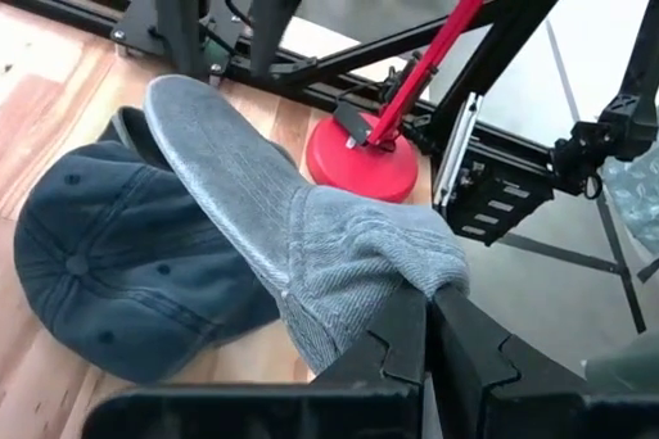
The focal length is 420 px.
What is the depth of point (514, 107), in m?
2.445
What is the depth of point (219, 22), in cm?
53.8
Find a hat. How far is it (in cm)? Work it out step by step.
Location: (145, 293)
Opposite edges: (46, 174), (196, 355)
Apparent span = sqrt((196 - 46)^2 + (355 - 174)^2) = 235 px
Real span ≈ 17.7 cm
Depth = focal length * real span / apparent span = 420 * 17.7 / 235 = 31.6 cm
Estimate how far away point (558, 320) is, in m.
1.789
